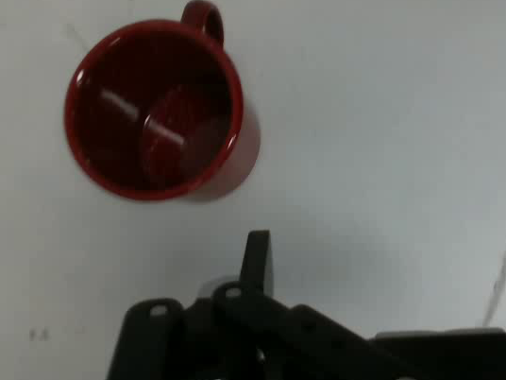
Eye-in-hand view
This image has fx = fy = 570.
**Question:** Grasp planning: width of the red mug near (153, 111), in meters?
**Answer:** 0.10 m or so.

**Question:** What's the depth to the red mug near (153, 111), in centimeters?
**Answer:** Roughly 39 cm from the viewpoint.

